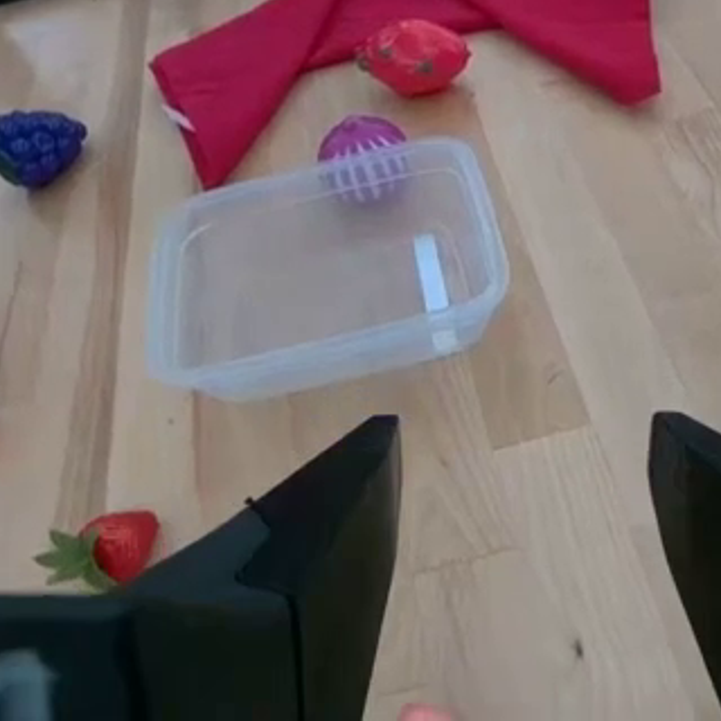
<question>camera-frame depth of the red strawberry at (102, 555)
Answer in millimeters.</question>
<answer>about 309 mm</answer>
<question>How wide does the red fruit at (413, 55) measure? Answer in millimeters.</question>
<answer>about 58 mm</answer>
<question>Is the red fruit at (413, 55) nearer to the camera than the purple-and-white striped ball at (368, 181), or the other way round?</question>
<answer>the purple-and-white striped ball</answer>
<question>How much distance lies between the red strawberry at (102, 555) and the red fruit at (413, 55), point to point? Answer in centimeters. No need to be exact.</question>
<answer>about 34 cm</answer>
